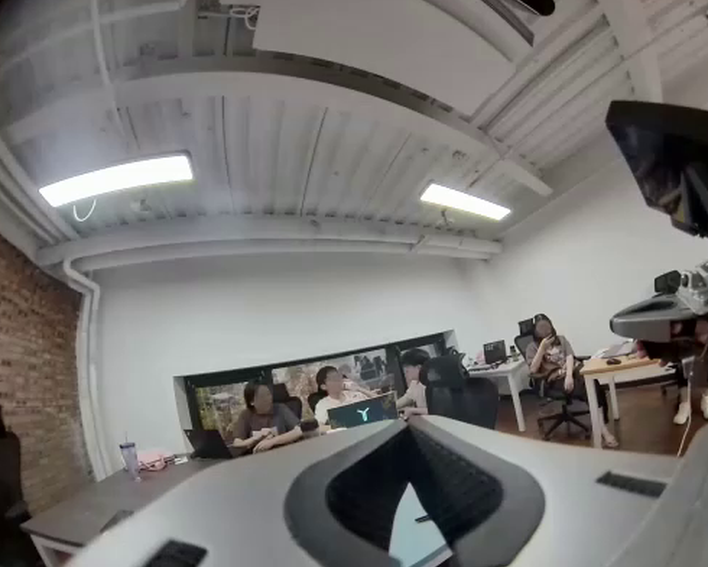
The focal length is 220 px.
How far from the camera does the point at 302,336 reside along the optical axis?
7.560ft

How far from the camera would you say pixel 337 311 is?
252.5 cm

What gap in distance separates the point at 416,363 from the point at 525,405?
6.609 feet

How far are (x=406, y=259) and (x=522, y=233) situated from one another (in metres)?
1.795

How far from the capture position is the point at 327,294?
2.555 m

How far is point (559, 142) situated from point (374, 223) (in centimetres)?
235.2

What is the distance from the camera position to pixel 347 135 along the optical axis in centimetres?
163.5

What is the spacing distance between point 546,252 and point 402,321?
2.243 metres

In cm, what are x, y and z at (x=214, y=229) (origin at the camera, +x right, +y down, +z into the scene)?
(-117.3, -47.1, 172.5)

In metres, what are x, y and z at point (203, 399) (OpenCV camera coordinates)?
(-1.632, 1.156, 1.917)

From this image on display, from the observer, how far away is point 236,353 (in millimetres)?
2028

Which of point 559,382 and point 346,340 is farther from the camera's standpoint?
point 346,340

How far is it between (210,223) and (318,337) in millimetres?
1521

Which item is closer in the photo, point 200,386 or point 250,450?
point 250,450

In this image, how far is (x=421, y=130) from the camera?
1384 millimetres

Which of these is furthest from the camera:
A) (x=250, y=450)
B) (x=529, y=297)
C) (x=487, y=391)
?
(x=529, y=297)

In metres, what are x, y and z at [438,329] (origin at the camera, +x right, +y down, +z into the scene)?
(1.190, 0.635, 2.874)

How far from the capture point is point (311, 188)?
213.1cm

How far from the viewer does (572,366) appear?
1.184 meters

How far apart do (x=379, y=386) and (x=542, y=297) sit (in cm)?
256.4

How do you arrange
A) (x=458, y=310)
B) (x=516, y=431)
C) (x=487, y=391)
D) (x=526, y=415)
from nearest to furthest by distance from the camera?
(x=487, y=391) < (x=516, y=431) < (x=526, y=415) < (x=458, y=310)

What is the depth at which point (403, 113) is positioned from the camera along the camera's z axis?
1.248 m
